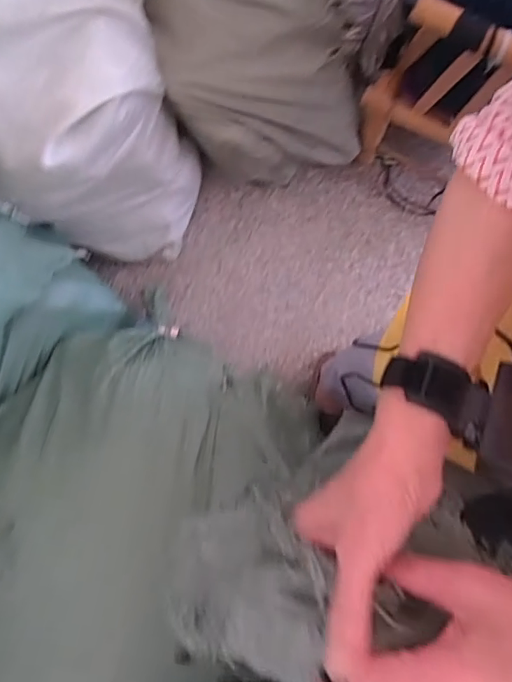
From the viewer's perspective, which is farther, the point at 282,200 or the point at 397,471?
the point at 282,200

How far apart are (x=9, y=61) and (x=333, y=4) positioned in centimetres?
83.5

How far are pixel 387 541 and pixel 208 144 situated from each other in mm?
955

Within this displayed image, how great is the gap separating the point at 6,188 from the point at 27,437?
1.425 ft

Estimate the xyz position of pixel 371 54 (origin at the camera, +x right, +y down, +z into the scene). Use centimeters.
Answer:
(36.4, -89.2, 146.8)

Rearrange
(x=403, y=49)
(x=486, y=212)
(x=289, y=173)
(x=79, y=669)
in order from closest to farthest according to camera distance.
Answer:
(x=486, y=212) < (x=79, y=669) < (x=403, y=49) < (x=289, y=173)

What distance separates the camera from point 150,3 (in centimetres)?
90.5

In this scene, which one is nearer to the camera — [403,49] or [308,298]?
[403,49]

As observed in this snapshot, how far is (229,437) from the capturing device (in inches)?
43.56

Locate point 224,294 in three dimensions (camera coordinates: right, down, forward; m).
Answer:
(-0.081, -0.134, 1.326)

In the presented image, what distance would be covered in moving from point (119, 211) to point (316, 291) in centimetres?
55.1

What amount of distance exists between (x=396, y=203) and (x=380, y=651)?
127.6cm

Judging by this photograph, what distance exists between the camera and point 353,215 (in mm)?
1411

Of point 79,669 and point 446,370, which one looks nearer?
point 446,370

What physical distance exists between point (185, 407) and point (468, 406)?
0.777 metres

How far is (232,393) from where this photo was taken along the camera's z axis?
112.9cm

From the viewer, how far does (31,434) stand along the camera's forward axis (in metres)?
0.945

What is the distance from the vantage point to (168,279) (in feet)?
4.476

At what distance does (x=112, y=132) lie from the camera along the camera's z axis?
2.598ft

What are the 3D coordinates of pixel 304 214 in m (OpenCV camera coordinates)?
(0.133, -0.362, 1.397)

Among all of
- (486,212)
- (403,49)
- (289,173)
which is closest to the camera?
(486,212)

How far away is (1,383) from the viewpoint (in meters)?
1.059

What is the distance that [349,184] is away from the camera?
1440mm
